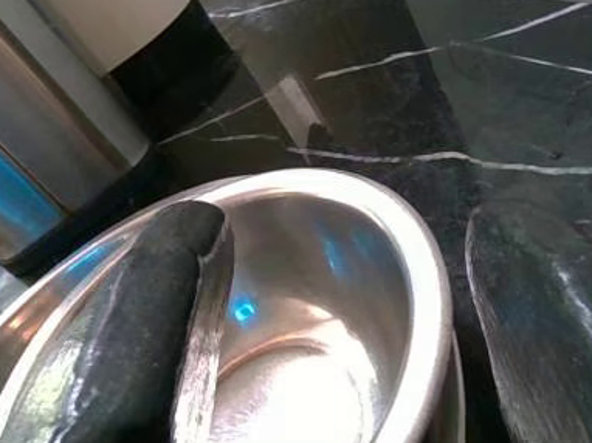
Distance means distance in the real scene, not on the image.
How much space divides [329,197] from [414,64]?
0.448 feet

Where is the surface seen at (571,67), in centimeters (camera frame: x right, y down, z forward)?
(9.3, -5.3, 20.8)

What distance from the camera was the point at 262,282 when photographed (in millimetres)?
172

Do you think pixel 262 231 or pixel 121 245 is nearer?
pixel 262 231

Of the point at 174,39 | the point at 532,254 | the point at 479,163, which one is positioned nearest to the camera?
the point at 532,254

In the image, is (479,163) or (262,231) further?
(479,163)

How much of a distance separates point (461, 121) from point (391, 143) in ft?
0.087

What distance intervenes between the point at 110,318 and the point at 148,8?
1.191ft

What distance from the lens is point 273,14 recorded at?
38.5 centimetres

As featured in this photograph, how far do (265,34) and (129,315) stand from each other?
1.084ft

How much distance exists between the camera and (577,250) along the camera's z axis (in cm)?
7.5

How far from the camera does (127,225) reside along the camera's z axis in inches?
8.50

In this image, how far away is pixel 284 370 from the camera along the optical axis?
6.57 inches

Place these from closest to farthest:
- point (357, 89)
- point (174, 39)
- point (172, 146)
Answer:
point (357, 89) → point (172, 146) → point (174, 39)

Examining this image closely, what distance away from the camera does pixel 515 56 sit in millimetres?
228

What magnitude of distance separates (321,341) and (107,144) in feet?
0.611

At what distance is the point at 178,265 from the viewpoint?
7.3 centimetres

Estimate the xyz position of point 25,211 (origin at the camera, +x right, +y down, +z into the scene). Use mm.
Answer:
(-134, -6, 299)

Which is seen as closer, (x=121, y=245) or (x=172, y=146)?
(x=121, y=245)

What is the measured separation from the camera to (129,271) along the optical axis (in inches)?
2.81

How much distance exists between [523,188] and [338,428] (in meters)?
0.089

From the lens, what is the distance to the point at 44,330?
8.14 inches

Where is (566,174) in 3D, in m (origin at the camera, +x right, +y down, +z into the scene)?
(0.078, -0.014, 0.178)
